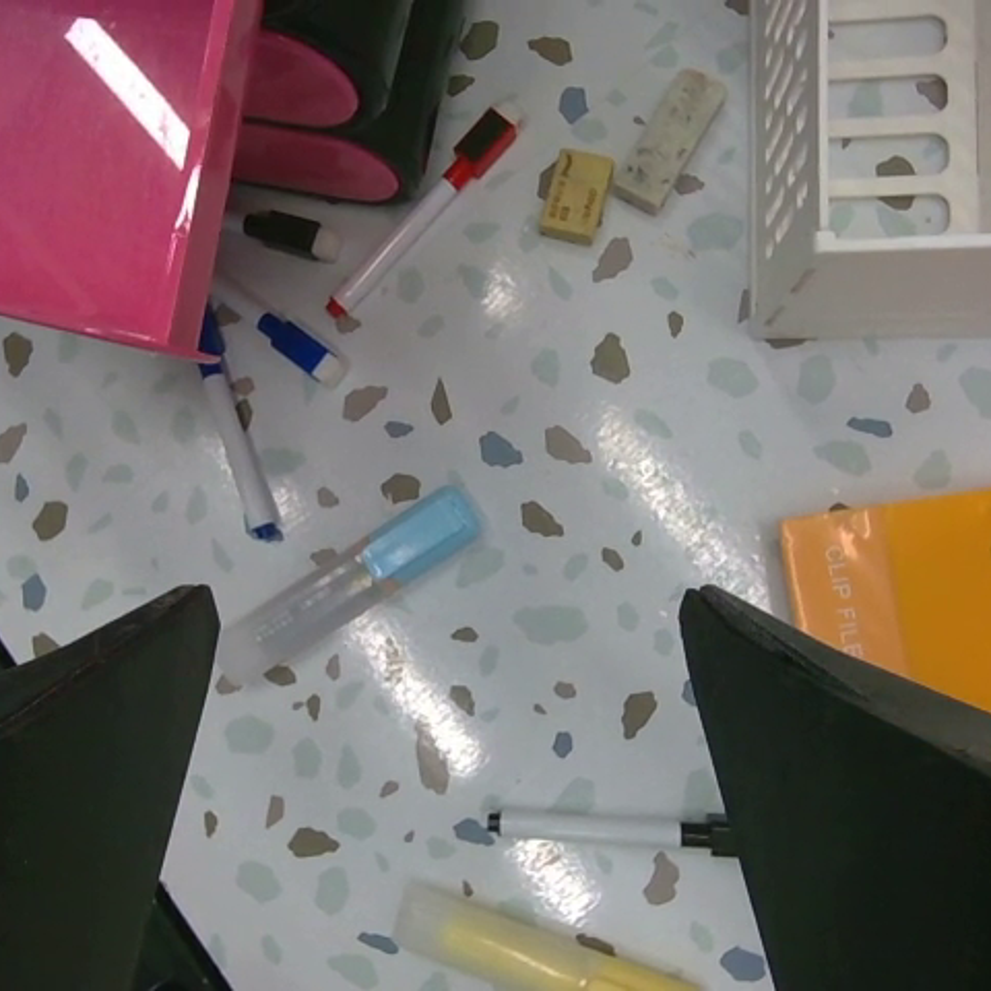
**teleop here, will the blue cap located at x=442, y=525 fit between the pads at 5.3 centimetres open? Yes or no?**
Yes

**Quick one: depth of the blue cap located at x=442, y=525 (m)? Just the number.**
0.31

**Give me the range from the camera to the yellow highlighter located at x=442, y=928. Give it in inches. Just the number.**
12

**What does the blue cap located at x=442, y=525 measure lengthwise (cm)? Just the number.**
5

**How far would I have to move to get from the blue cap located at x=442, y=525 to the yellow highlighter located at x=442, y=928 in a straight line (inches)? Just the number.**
6

